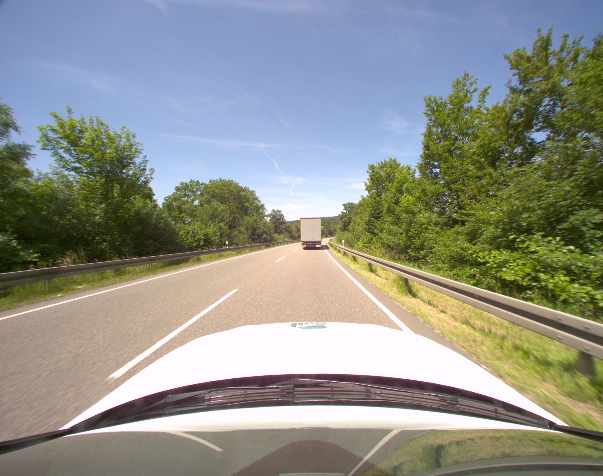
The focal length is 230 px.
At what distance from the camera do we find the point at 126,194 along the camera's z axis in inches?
515

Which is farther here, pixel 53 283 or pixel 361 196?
pixel 361 196

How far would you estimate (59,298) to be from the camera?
18.9ft

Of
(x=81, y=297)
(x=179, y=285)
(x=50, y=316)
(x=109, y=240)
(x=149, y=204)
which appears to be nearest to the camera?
(x=50, y=316)

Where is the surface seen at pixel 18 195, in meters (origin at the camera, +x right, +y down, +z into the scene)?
(-11.48, -1.63, 9.02)

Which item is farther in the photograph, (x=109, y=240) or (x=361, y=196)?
(x=361, y=196)

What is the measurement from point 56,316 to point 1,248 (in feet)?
18.1

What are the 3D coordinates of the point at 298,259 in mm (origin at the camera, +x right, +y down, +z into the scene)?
(-551, 1622, 16343)

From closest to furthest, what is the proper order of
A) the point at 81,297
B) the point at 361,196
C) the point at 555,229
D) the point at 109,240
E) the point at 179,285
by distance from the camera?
1. the point at 555,229
2. the point at 81,297
3. the point at 179,285
4. the point at 109,240
5. the point at 361,196

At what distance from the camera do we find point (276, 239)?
2154 inches

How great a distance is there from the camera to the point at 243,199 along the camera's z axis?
43.9 meters

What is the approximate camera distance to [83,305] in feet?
17.1

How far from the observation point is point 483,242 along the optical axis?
22.0 ft

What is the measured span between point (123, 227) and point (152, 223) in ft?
4.96

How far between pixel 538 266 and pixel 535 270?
87mm

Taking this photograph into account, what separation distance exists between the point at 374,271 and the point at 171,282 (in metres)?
8.01

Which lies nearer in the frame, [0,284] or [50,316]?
[50,316]

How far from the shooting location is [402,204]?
14508 millimetres

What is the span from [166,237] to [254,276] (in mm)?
10977

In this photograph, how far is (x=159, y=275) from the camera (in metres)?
9.49

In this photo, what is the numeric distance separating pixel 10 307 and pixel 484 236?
12.1 m

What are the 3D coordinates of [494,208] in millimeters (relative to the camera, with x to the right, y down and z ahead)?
(4849, -723, 5780)

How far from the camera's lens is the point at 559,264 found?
4.65 metres
